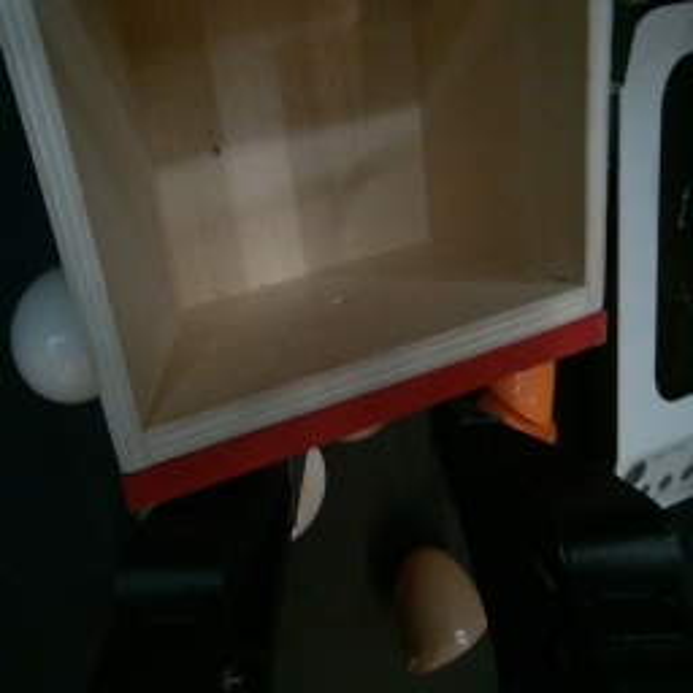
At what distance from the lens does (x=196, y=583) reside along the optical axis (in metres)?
0.069

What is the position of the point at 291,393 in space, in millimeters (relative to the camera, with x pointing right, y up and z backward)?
(-11, -7, -84)

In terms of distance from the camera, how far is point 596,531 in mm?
71

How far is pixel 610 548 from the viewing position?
70mm

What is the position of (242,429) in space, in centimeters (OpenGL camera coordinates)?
(-2.1, -1.2, -8.3)

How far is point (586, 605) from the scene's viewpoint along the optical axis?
0.228ft

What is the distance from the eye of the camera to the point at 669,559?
7.0cm

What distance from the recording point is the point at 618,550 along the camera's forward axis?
70 mm

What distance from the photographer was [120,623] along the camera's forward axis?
0.069 metres

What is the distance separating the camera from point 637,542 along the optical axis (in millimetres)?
70

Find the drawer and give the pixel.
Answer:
(353, 244)
